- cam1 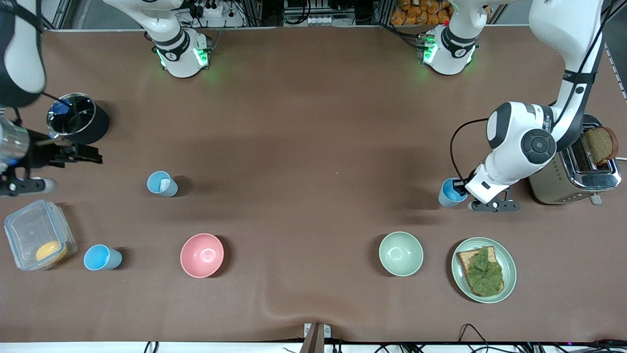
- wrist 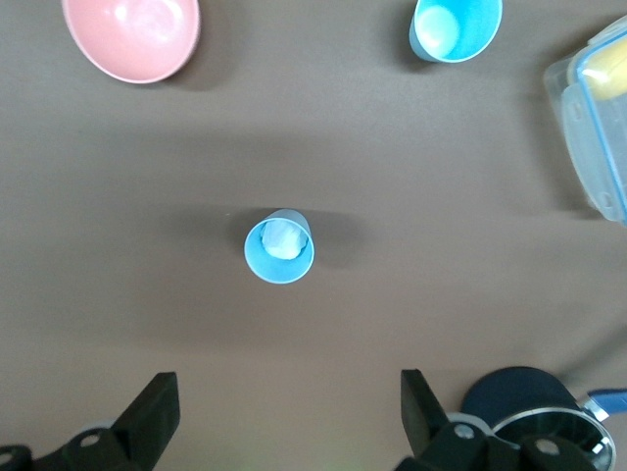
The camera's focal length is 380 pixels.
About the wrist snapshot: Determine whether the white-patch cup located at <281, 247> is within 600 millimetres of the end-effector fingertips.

Yes.

